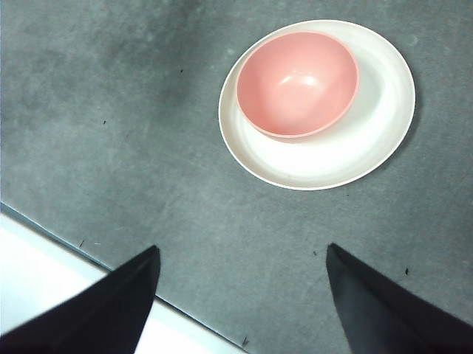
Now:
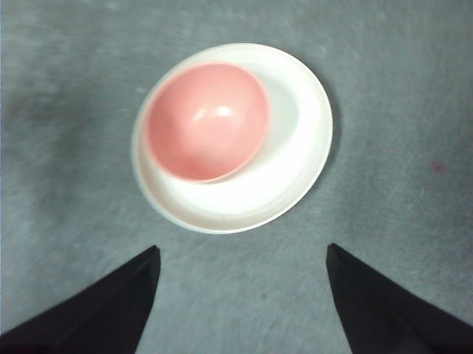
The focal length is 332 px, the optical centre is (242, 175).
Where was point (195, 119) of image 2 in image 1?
[278, 85]
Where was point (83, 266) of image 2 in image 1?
[156, 196]
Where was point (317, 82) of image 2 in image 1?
[406, 67]
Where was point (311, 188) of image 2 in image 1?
[378, 166]
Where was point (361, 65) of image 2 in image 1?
[451, 60]
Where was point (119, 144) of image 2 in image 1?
[203, 97]
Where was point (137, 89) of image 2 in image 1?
[228, 50]
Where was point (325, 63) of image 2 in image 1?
[415, 52]
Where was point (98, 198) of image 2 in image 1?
[178, 140]
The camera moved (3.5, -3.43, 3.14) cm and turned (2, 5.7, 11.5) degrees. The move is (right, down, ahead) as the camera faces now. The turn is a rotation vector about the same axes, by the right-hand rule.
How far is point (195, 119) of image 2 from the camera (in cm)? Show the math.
Match in image 1: (278, 85)
Lens distortion: small
With the camera's turn undone = (278, 85) rotated by (-2, -5.7, -11.5) degrees = (228, 96)
Shift in x = 228 − 195 = 33 px
Pixels from centre = 228 − 242 = -14 px
Depth = (focal length × move right − pixels from centre × move ahead) / shift = (332 × 3.5 − (-14) × 3.14) / 33 = (1162 − (-43.96)) / 33 = 1205.96 / 33 = 36.5 cm
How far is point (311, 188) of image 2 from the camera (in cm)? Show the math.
Match in image 1: (378, 166)
Lens distortion: small
With the camera's turn undone = (378, 166) rotated by (-2, -5.7, -11.5) degrees = (338, 155)
Shift in y = 155 − 188 = -33 px
Pixels from centre = 155 − 175 = -20 px
Depth = (focal length × move down − pixels from centre × move ahead) / shift = (332 × (-3.43) − (-20) × 3.14) / (-33) = (-1138.76 − (-62.8)) / (-33) = -1075.96 / (-33) = 32.6 cm
